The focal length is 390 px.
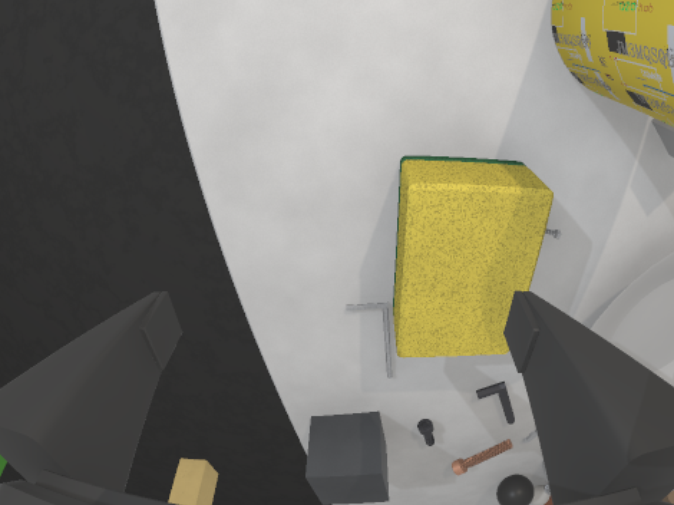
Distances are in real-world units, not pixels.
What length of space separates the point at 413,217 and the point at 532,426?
0.267m

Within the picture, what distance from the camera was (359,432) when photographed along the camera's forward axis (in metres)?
0.274

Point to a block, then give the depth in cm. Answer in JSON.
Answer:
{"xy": [347, 458], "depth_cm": 25.7}

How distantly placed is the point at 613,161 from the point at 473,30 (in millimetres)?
104

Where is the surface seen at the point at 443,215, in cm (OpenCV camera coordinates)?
(4.3, -1.5, 15.5)

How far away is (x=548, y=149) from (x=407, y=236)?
90mm

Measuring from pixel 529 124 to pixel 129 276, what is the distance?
1073 millimetres

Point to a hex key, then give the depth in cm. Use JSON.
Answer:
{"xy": [502, 398], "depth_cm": 26.7}

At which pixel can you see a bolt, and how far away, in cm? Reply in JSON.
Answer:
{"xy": [426, 429], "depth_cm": 28.2}

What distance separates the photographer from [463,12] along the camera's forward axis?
14.4cm

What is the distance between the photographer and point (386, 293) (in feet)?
0.743

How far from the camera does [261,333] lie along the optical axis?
9.78 inches

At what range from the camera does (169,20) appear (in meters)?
0.151

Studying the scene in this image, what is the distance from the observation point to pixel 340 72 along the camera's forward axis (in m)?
0.164

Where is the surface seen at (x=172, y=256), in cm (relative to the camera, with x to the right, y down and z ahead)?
(-42.3, 0.4, 95.3)

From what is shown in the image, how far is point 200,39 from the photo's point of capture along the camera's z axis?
0.156 metres

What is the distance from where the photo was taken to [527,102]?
0.163 metres

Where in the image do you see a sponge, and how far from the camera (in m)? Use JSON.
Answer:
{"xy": [463, 251], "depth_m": 0.164}
